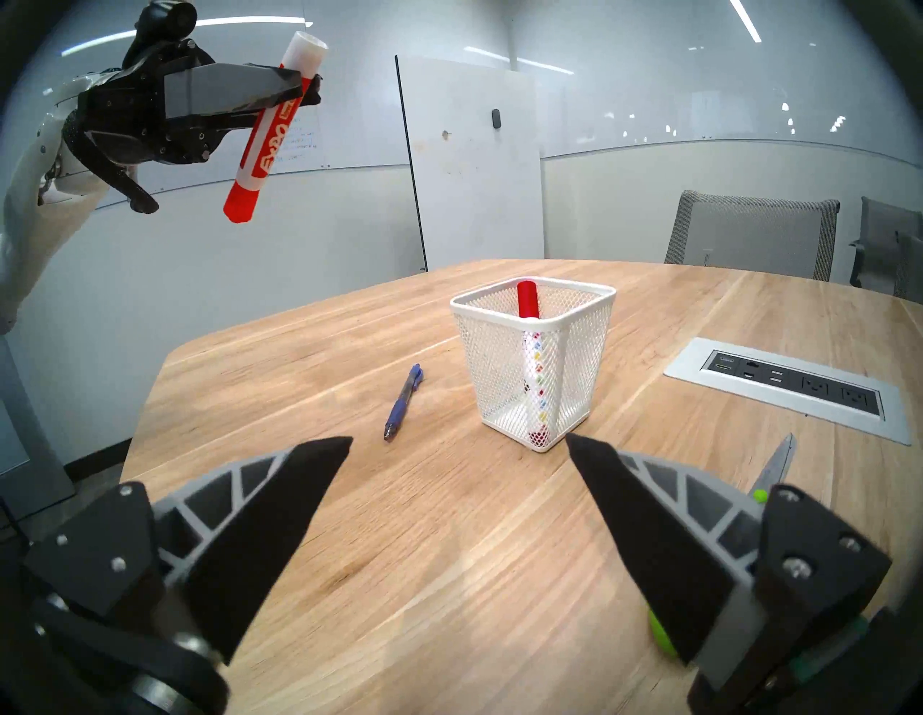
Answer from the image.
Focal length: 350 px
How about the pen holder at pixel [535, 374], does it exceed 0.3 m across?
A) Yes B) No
B
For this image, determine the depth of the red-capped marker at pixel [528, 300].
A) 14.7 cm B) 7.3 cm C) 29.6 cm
C
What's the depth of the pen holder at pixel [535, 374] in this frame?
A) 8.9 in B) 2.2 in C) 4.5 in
A
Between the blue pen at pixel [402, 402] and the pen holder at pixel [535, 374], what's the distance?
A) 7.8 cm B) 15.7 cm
B
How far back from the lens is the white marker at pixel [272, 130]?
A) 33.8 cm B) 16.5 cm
B
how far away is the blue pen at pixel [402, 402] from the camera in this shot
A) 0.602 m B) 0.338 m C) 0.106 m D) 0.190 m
B
